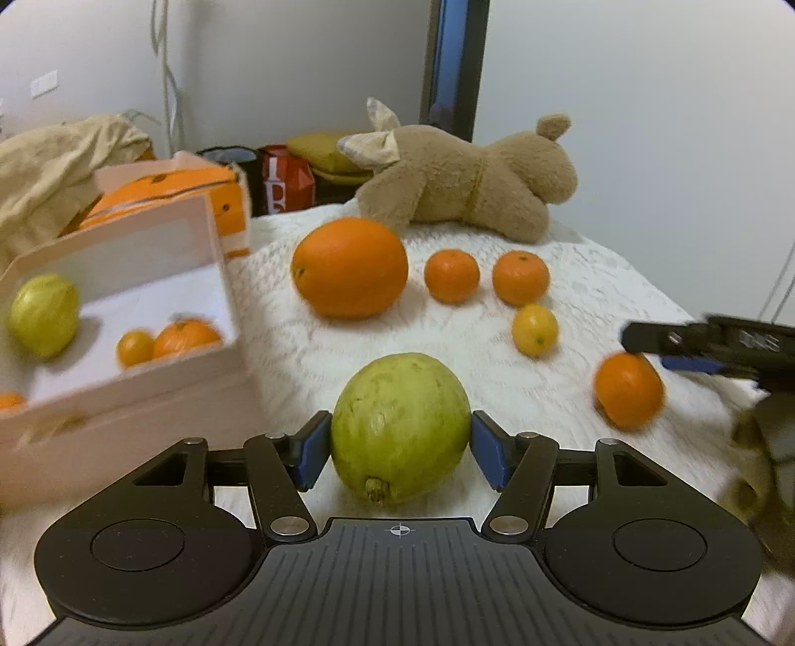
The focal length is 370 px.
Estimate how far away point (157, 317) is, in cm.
23.3
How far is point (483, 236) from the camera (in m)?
0.374
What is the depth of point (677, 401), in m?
0.208
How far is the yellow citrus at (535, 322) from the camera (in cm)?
24.2
